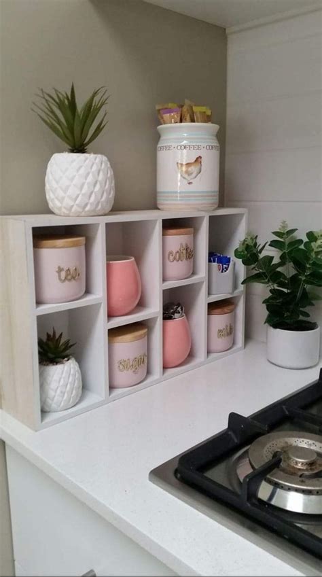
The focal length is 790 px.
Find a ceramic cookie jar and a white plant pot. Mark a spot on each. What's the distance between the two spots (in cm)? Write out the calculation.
Ceramic cookie jar: at (128, 355), depth ~ 151.5 cm
White plant pot: at (79, 184), depth ~ 140.5 cm
Offset in the image plane ~ 32.3 cm
Depth offset = 151.5 - 140.5 = 11.0 cm
Straight-line distance = sqrt(offset in the image plane**2 + depth offset**2) = sqrt(32.3**2 + 11.0**2) = 34.1 cm
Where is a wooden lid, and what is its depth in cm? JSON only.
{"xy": [58, 241], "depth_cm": 137.6}
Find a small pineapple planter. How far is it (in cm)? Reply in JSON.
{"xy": [77, 166], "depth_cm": 140.4}
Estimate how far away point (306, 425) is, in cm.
141.0
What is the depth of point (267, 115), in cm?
180.3
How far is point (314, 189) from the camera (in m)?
1.733
